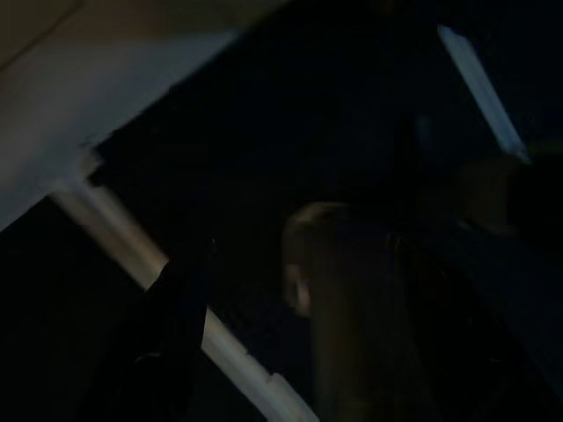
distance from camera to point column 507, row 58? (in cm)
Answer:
Roughly 58.2 cm.
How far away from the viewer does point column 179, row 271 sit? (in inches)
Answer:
Approximately 3.4 in.
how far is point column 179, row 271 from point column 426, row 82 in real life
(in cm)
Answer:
I'd say 60.2 cm.
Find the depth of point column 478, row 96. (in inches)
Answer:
Approximately 23.4 in.
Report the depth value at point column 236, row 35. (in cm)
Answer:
About 55.7 cm.
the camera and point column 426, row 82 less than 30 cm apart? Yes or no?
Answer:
No
